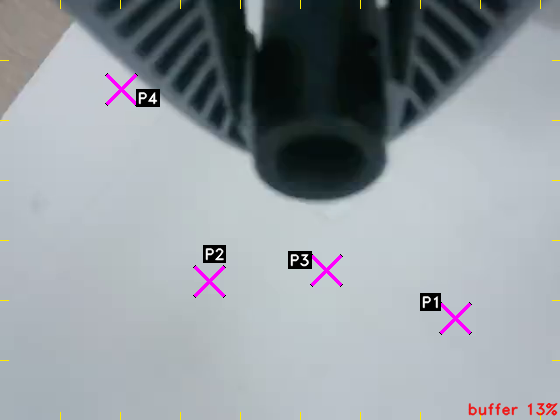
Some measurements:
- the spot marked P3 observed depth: 24.3 cm
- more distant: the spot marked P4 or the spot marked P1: the spot marked P1
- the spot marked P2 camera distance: 23.5 cm
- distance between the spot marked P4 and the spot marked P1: 24.5 cm
